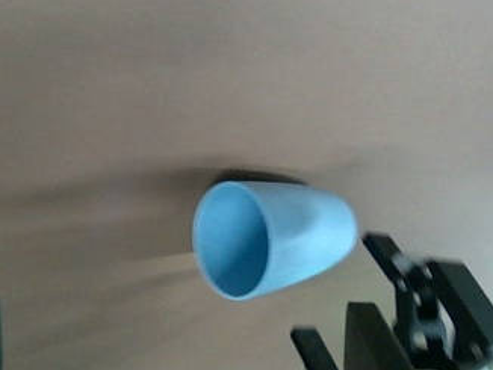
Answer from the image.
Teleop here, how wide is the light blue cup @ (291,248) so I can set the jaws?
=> 7 centimetres.
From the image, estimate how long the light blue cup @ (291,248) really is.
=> 12 centimetres.
